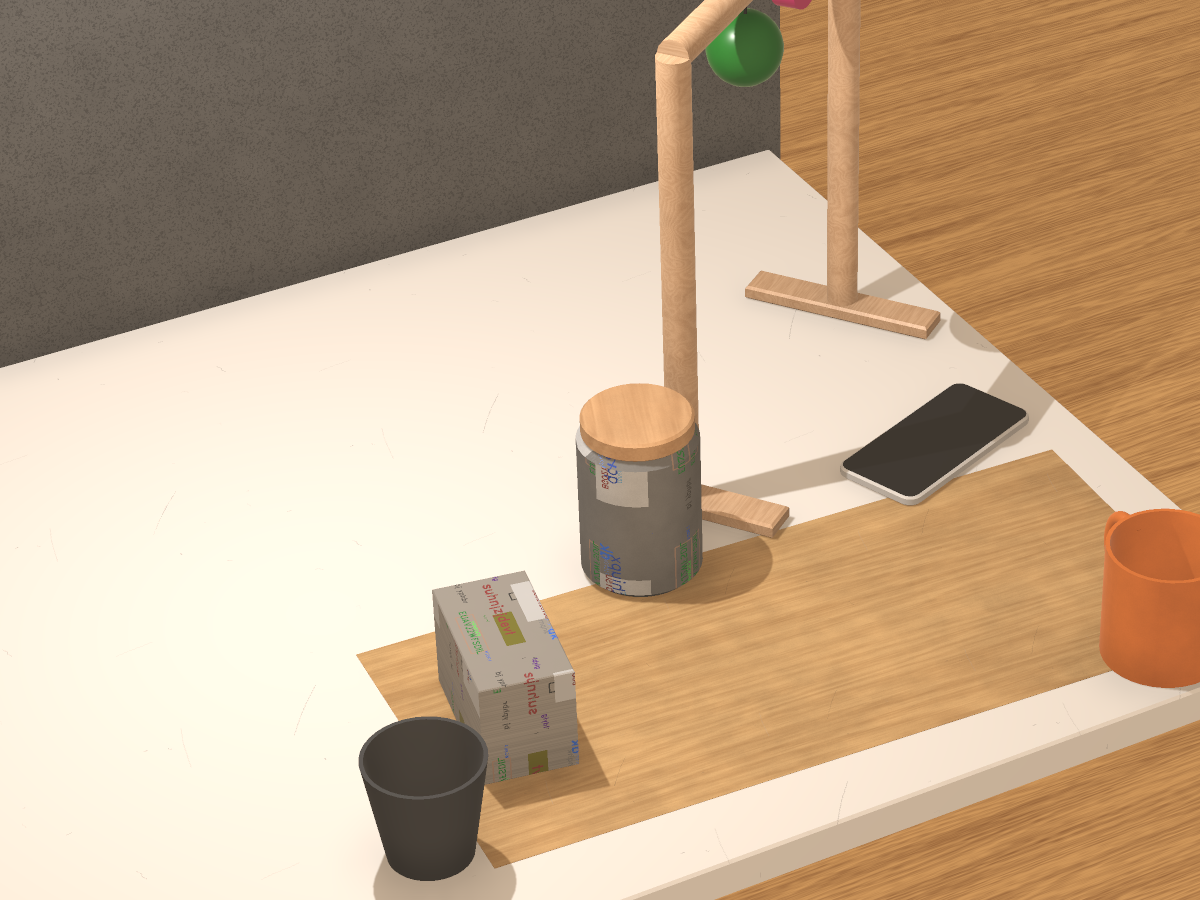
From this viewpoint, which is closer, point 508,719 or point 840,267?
point 508,719

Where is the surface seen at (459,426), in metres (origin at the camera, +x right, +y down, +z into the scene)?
(-0.110, -0.018, 2.685)

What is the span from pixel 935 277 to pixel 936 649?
1.946 metres

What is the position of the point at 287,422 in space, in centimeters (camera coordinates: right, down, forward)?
(-24.5, -2.2, 269.8)

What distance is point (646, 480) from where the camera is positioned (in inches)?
95.60

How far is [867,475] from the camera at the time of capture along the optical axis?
2596 millimetres

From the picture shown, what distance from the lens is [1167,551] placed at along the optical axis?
2.424 m

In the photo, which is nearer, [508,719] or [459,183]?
[508,719]

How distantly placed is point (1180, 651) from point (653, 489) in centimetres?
38.4

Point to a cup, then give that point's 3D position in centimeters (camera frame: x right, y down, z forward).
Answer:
(426, 794), at (-11.5, 22.8, 228.1)

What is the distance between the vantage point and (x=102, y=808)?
2.318 metres

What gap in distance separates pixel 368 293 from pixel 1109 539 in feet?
2.448

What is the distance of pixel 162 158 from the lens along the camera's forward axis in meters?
2.749

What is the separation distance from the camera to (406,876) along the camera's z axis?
88.54 inches

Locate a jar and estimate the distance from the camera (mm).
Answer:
(639, 490), 2433 mm

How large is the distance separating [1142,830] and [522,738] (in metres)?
1.300

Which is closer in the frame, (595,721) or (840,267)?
(595,721)

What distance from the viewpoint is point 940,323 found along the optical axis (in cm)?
278.5

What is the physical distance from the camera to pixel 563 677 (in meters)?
2.293
